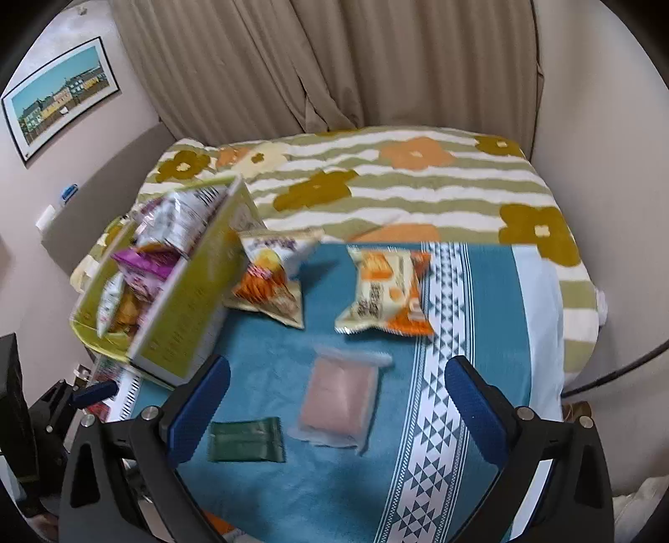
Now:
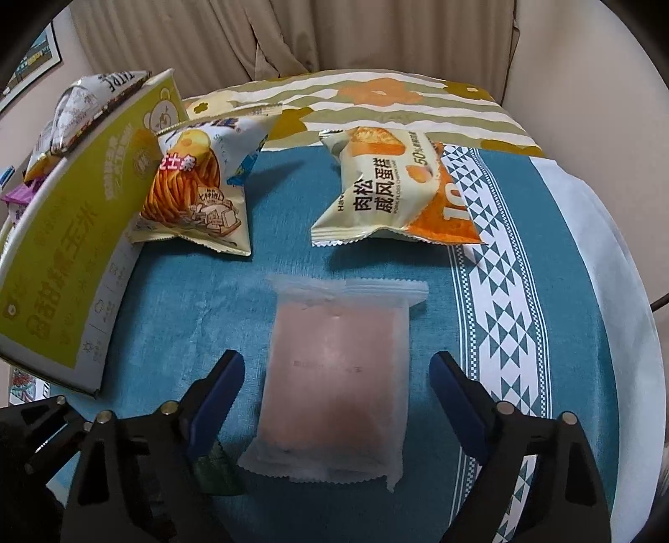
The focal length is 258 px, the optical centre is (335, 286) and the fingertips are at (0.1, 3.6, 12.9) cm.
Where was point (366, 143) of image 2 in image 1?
[370, 271]
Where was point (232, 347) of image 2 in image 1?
[289, 377]
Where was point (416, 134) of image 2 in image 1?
[403, 259]
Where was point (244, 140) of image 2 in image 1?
[300, 256]
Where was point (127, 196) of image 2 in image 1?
[221, 277]
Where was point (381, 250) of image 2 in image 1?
[376, 332]
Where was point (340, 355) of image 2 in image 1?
[341, 387]
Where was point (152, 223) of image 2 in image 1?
[241, 299]
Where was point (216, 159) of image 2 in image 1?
[284, 270]
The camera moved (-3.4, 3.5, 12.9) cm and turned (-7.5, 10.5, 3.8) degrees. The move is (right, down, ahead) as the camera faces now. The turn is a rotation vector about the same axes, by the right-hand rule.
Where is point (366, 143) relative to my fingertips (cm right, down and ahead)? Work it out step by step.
Match in image 1: (370, 271)
Lens distortion: too large to triangulate
Depth: about 14.1 cm
Right of the camera: about 1.9 cm
Down from the camera: about -8.9 cm
From the fingertips = (right, down, depth) - fingertips = (1.9, -8.9, 14.1) - (0.1, 3.6, 12.9) = (1.8, -12.5, 1.2) cm
Between the fingers? no
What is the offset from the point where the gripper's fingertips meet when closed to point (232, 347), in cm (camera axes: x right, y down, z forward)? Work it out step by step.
Match in image 1: (289, 377)
Lens distortion: too large to triangulate
Depth: about 13.8 cm
Right of the camera: about -6.0 cm
Down from the camera: about 3.6 cm
From the fingertips = (right, down, depth) - fingertips = (-6.0, 3.6, 13.8) - (0.1, 3.6, 12.9) = (-6.1, 0.0, 0.9) cm
Between the fingers? no
